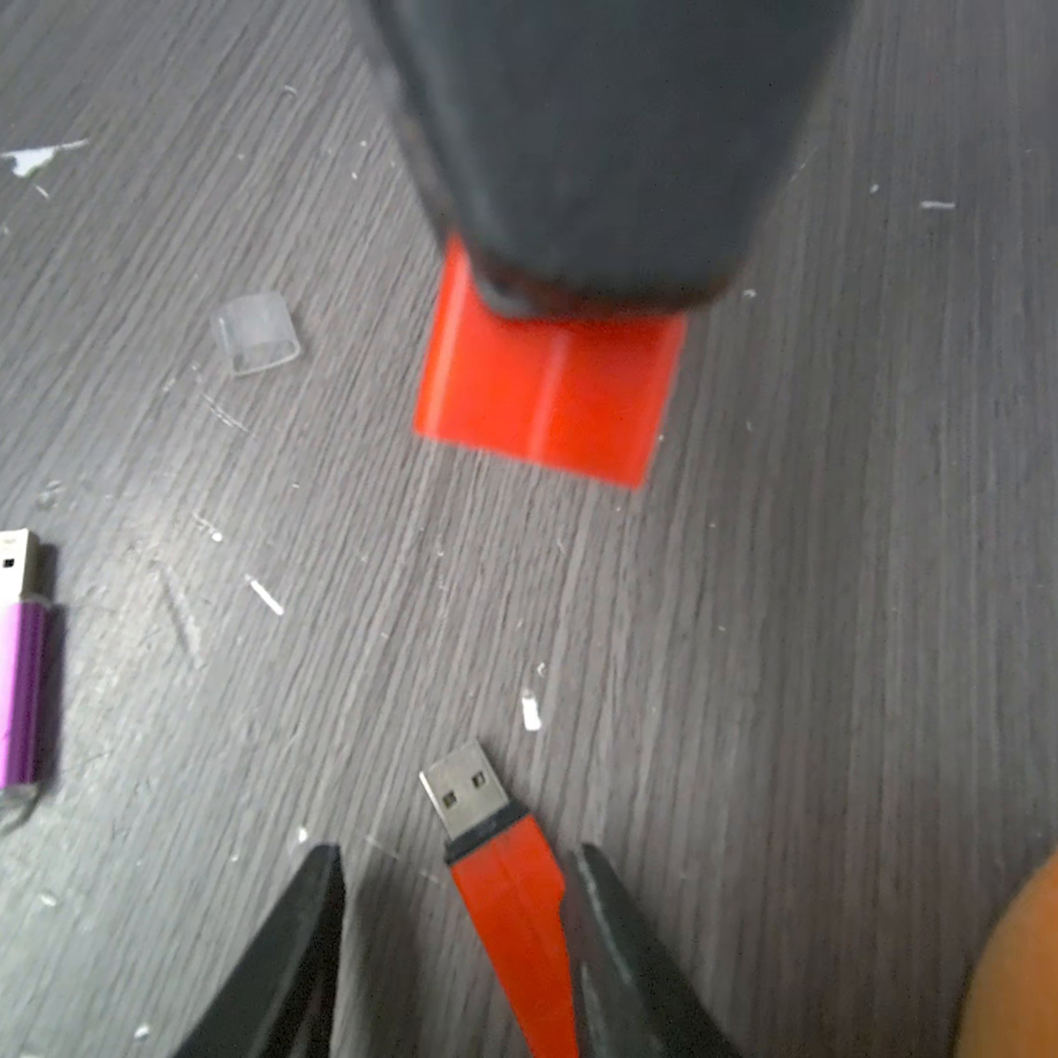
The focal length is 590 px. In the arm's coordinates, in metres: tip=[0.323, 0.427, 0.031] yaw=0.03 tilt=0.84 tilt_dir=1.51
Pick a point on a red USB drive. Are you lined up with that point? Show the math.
Red USB drive: pixel (511, 897)
Spot straight below the gripper: (467, 868)
Offset right in the picture ≈ 0.007 m
Offset up in the picture ≈ -0.004 m
Picture right, in the arm's axes = (cos(yaw), sin(yaw)) = (cos(0.03), sin(0.03)) = (1.000, 0.030)
Picture up, in the arm's axes = (-sin(yaw), cos(yaw)) = (-0.030, 1.000)
Move = offset right * picture right + offset up * picture up = 0.007 * (1.000, 0.030) + (-0.004) * (-0.030, 1.000) = (0.007, -0.004) m
Goal = tip + move = (0.323, 0.427) + (0.007, -0.004) = (0.330, 0.423) m
Length of the move = sqrt(0.007^2 + (-0.004)^2) = 0.008 m
Lined up (within 0.02 m)? 0.008 < 0.02, so yes
